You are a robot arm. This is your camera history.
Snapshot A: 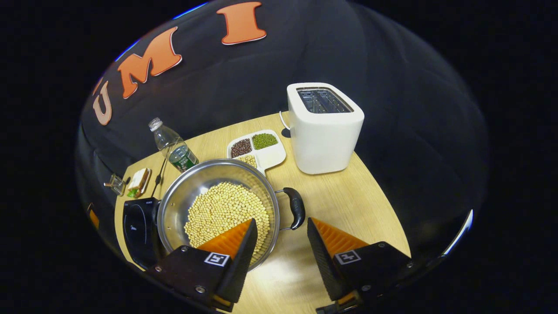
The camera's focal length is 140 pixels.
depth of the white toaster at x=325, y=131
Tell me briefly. Close to 8.0 inches.
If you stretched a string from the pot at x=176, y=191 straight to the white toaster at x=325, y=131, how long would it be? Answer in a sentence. They're about 13.2 inches apart.
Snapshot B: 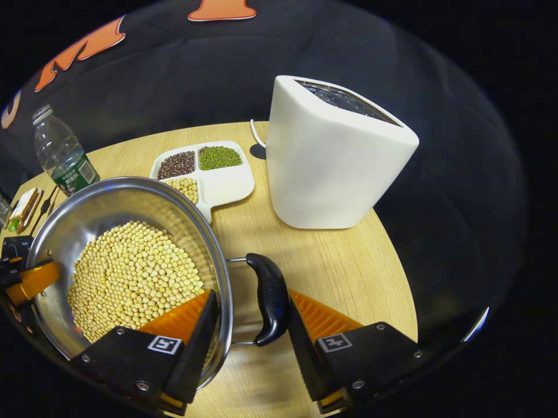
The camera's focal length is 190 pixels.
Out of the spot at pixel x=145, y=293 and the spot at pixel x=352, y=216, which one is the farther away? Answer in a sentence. That would be the spot at pixel x=352, y=216.
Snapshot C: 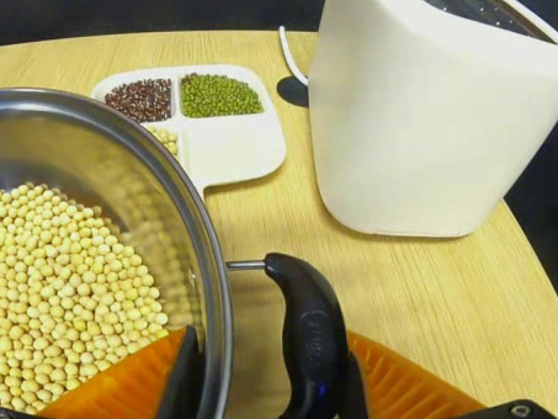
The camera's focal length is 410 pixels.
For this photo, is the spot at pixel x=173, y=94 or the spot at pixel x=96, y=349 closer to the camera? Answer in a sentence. The spot at pixel x=96, y=349 is nearer.
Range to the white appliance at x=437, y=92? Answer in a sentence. I'd say 6.2 inches.
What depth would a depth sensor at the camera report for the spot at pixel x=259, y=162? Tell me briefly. Somewhere near 10.7 inches.
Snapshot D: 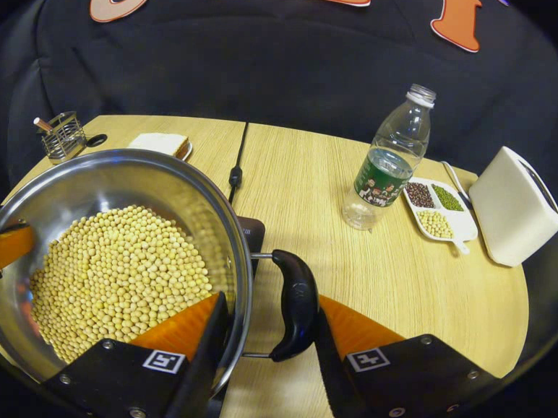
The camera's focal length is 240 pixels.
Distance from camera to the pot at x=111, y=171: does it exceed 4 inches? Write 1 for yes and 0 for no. 1
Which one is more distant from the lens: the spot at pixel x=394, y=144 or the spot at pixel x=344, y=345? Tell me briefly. The spot at pixel x=394, y=144, I'd say.
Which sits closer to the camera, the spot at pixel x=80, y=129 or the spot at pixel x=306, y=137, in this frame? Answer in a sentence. It looks like the spot at pixel x=80, y=129 is nearer.
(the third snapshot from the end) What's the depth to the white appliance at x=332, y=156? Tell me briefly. Around 5.3 inches.
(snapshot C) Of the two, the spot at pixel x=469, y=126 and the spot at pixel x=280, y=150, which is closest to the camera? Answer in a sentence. Pretty sure it's the spot at pixel x=469, y=126.
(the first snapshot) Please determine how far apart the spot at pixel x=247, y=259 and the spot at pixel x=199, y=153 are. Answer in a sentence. It comes to 17.6 inches.
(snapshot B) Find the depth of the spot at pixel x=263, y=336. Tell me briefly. Approximately 3.7 inches.
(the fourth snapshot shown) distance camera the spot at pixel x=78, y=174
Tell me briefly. Depth: 6.3 inches.
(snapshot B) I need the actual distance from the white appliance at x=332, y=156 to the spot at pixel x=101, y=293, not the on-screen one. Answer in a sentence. It's about 11.2 inches.
